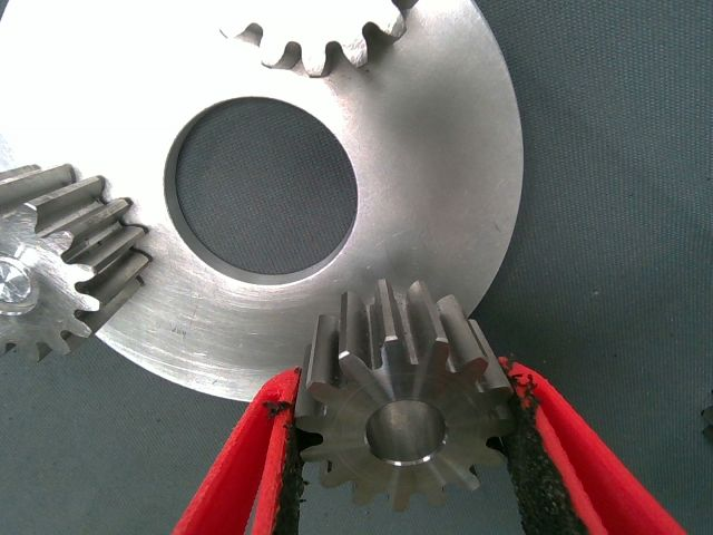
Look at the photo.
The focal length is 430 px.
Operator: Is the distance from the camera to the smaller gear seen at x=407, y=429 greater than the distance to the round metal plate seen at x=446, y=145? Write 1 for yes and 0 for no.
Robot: 0
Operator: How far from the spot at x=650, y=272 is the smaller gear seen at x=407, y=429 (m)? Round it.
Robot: 0.10 meters
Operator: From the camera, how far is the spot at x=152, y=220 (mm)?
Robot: 116 millimeters
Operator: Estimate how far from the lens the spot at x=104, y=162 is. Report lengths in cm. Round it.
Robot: 11 centimeters
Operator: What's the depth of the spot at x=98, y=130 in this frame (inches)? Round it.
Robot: 4 inches
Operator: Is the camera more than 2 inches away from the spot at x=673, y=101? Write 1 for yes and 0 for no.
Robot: 1
